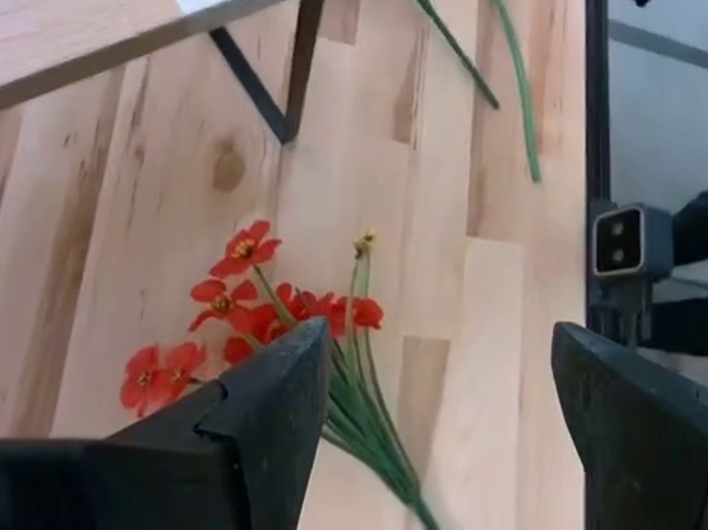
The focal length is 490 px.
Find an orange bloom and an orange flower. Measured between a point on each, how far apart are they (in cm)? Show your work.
Orange bloom: at (186, 357), depth ≈ 23.9 cm
Orange flower: at (251, 249), depth ≈ 23.8 cm
Difference in the image plane ≈ 6.2 cm
Depth difference = 23.9 − 23.8 = 0.1 cm
Total distance = √(difference in the image plane² + depth difference²) = √(6.2² + 0.1²) = 6.2 cm
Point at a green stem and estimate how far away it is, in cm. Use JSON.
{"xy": [527, 125], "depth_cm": 36.2}
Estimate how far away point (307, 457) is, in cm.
9.5
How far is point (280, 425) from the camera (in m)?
0.077
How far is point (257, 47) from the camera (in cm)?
31.1
